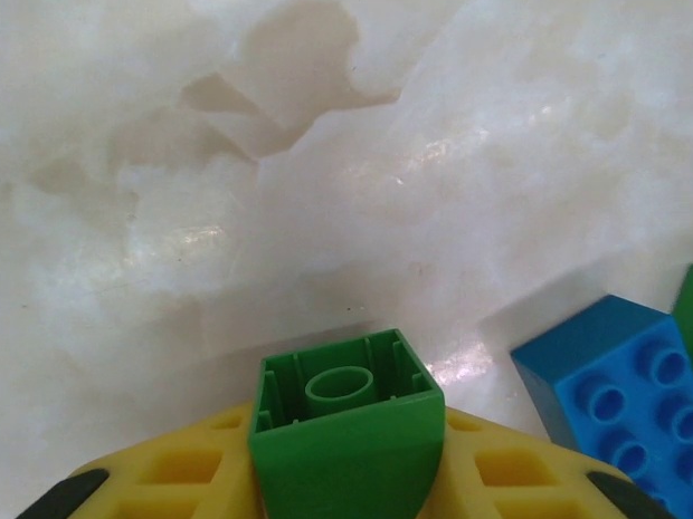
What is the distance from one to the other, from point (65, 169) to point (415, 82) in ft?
0.257

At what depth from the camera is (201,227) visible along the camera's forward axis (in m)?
0.098

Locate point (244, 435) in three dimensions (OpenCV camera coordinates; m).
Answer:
(-0.018, 0.030, 0.075)

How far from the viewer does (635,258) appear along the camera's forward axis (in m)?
0.116

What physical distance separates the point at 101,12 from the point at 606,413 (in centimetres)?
13.8

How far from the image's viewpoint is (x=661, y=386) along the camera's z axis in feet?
0.317

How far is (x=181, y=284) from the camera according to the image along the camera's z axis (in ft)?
0.327

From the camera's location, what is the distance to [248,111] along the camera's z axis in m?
0.096

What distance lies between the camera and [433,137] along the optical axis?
103 mm

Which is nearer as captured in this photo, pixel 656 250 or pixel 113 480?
pixel 113 480

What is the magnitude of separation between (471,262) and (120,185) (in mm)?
83

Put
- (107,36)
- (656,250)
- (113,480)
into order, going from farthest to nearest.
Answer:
(656,250) → (107,36) → (113,480)

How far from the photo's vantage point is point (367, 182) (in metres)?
0.102

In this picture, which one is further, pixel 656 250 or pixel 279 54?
pixel 656 250

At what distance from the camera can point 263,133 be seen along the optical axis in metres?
0.097

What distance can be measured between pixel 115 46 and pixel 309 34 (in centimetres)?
4.0

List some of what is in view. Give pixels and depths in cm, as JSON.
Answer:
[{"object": "held green brick", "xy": [348, 431], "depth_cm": 6.8}, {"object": "blue brick", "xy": [618, 397], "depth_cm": 9.8}]

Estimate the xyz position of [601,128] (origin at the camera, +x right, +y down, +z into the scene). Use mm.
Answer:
(63, -32, 108)
